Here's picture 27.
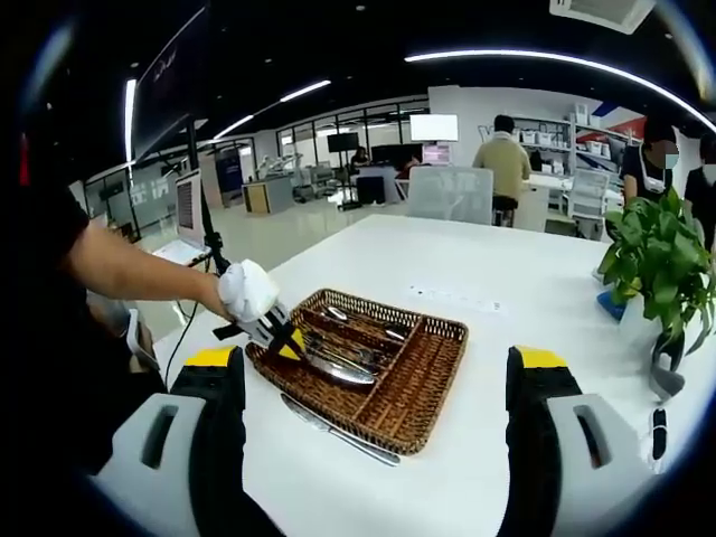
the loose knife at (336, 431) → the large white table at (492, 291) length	0.5 m
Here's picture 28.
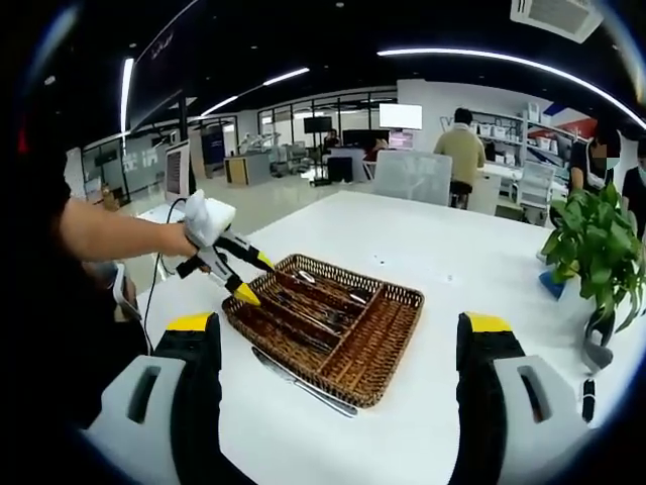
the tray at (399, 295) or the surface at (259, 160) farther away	the surface at (259, 160)
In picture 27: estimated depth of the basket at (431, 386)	0.3 m
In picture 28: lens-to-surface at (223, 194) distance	4.6 m
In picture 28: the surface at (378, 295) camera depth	0.4 m
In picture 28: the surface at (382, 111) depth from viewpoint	2.7 m
